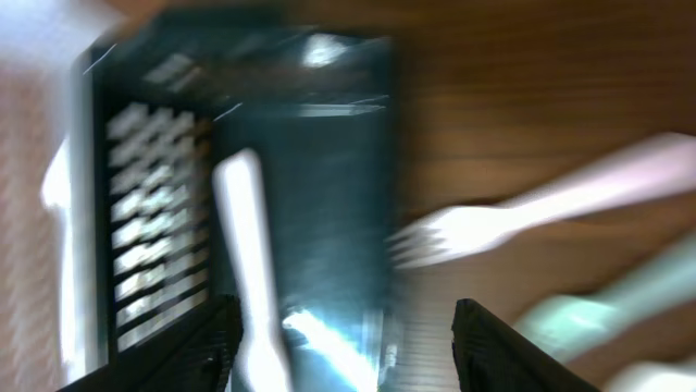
The pale plastic utensil handle near column 646, row 173 sits 7 inches from the gripper's fingertips.
